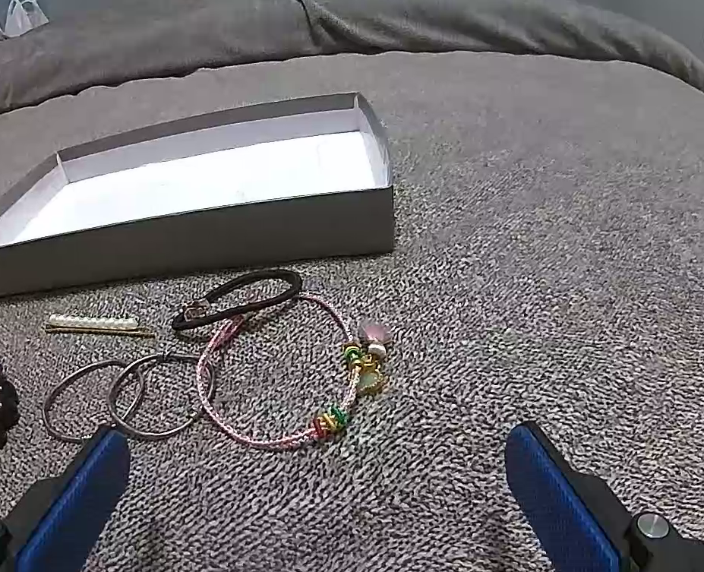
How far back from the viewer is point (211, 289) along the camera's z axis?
0.226m

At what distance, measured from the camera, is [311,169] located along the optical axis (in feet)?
1.081

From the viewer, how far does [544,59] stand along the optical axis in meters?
0.628

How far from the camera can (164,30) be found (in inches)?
28.03

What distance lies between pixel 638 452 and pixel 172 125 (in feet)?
1.308

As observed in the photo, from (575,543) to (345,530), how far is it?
71mm

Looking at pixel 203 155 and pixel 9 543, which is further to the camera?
pixel 203 155

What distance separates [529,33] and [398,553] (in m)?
0.786

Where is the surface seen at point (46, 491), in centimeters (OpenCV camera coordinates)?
(-6.0, 4.1, 7.2)

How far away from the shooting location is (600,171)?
30.6 cm

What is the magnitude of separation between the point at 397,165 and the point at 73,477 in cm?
29.0

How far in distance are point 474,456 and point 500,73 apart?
1.824ft

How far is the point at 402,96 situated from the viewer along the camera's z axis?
1.573ft

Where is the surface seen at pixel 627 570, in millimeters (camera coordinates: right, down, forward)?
(48, 47, 58)

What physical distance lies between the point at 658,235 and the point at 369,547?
0.773 ft

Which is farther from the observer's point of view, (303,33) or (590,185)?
(303,33)

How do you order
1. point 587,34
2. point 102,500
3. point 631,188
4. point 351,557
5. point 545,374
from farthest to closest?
point 587,34 > point 631,188 > point 545,374 > point 351,557 > point 102,500

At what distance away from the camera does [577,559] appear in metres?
0.071

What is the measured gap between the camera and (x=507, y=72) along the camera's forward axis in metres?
0.554

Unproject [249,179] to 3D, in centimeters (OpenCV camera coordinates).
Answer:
(-7.4, -7.8, 32.8)

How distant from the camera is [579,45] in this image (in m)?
0.650

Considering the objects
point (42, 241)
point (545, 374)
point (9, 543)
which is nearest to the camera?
point (9, 543)

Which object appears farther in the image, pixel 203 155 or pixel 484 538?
pixel 203 155
